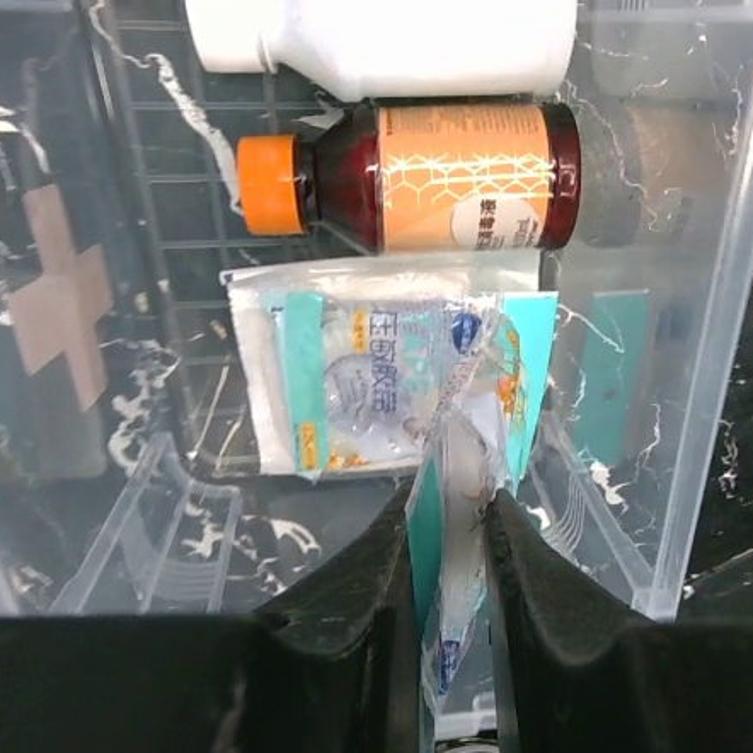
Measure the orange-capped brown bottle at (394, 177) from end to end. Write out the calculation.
True size ≈ 9.7 cm
Edge pixels: (241, 177), (580, 177)
Size in the image = 580 − 241 = 339 px
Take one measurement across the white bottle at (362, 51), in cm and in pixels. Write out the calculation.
True size ≈ 9.8 cm
Edge pixels: (198, 51), (569, 51)
Size in the image = 569 − 198 = 371 px
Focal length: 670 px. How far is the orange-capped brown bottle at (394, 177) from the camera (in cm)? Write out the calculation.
Depth = focal length × true size ÷ size in the image = 670 × 9.7 ÷ 339 = 19.2 cm
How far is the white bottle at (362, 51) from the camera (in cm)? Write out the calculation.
Depth = focal length × true size ÷ size in the image = 670 × 9.8 ÷ 371 = 17.7 cm
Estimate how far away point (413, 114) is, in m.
0.19
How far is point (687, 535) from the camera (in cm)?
16.3
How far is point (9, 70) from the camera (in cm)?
19.7
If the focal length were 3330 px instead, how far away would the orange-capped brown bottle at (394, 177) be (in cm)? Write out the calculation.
Depth = focal length × true size ÷ size in the image = 3330 × 9.7 ÷ 339 = 95.3 cm
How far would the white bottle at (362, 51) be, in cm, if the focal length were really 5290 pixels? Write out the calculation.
Depth = focal length × true size ÷ size in the image = 5290 × 9.8 ÷ 371 = 139.7 cm
